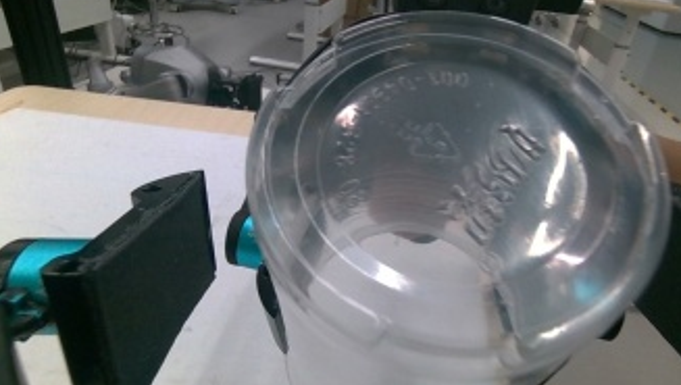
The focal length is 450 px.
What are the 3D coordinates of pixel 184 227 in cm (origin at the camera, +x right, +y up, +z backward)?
(-3.1, -0.7, -9.2)

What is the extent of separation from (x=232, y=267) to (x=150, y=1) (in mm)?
2779

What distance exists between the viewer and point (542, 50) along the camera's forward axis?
7.8 centimetres

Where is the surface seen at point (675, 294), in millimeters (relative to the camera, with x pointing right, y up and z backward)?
(63, -19, -81)

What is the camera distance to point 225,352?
0.903ft

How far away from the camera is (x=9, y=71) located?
197.6cm

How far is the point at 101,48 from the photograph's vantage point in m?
2.519

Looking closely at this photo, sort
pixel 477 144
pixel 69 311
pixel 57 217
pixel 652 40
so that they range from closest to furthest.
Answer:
pixel 69 311
pixel 477 144
pixel 57 217
pixel 652 40

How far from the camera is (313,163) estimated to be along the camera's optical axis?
0.294ft

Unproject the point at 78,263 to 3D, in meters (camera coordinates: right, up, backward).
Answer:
(-0.039, -0.010, -0.069)

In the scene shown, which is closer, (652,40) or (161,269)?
(161,269)

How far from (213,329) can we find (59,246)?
222mm

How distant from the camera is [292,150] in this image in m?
0.090

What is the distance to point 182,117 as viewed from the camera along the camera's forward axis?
576 mm

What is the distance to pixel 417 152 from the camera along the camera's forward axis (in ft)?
0.297

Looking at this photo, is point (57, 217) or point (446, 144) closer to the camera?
point (446, 144)

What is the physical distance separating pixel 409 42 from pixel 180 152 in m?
0.419

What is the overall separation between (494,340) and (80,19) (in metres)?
2.670

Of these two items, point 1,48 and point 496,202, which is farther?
point 1,48

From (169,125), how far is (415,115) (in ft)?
1.652

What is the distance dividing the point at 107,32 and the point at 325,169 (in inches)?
111.82

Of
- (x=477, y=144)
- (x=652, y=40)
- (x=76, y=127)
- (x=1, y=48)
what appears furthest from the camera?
(x=652, y=40)

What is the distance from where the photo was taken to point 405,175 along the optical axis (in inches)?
3.54
